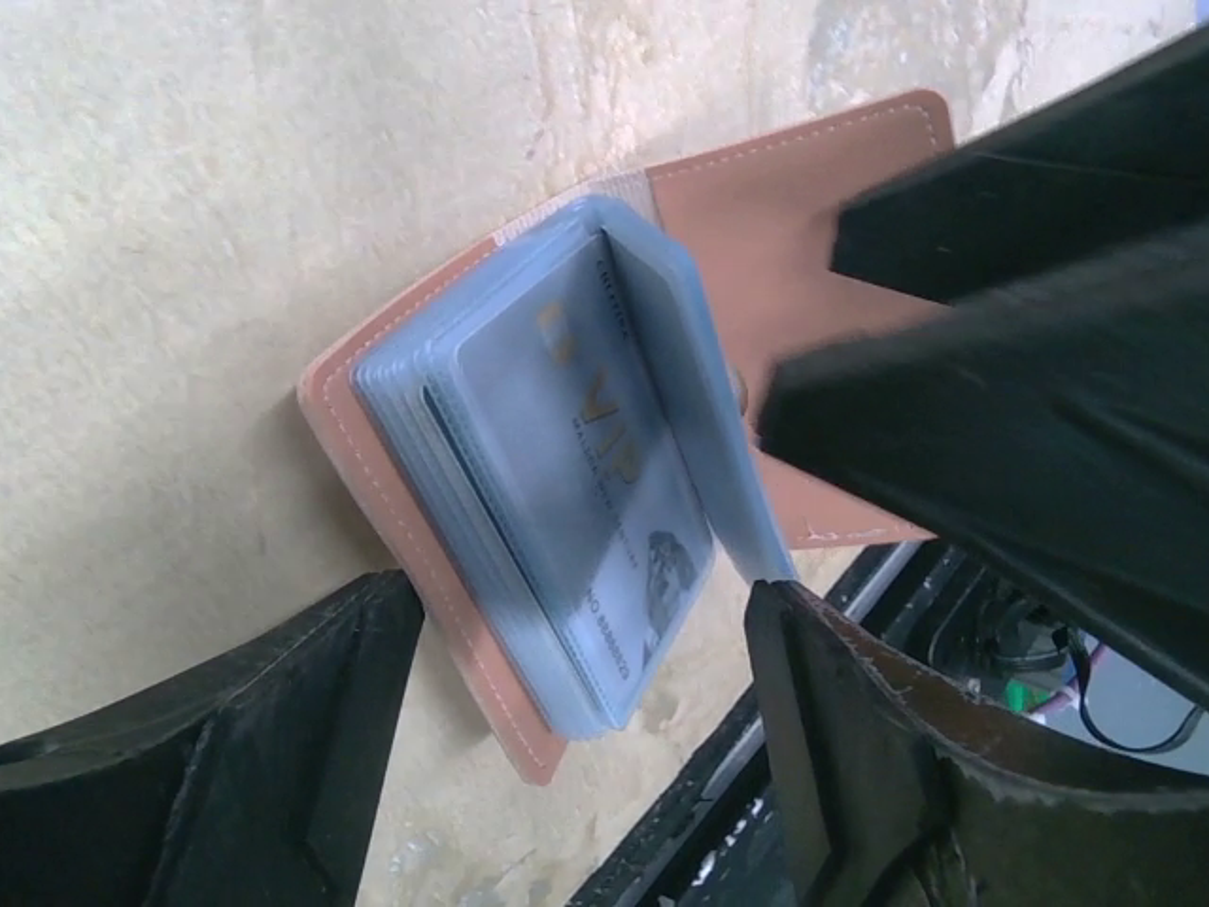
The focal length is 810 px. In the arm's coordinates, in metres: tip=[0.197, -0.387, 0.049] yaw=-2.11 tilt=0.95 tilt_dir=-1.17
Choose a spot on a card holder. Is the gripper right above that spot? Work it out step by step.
Card holder: at (743, 203)
Where the gripper would land: (569, 589)
Error right in the picture: about 0.040 m
Error up in the picture: about 0.074 m
Picture right, in the arm's axes = (cos(yaw), sin(yaw)) = (cos(-2.11), sin(-2.11)) = (-0.513, -0.858)
Picture up, in the arm's axes = (-sin(yaw), cos(yaw)) = (0.858, -0.513)
Move = error right * picture right + error up * picture up = 0.040 * (-0.513, -0.858) + 0.074 * (0.858, -0.513) = (0.043, -0.072) m
Target = tip + move = (0.197, -0.387) + (0.043, -0.072) = (0.240, -0.459) m
Length of the move = sqrt(0.043^2 + (-0.072)^2) = 0.084 m
Lined up (within 0.02 m)? 0.084 >= 0.02, so no
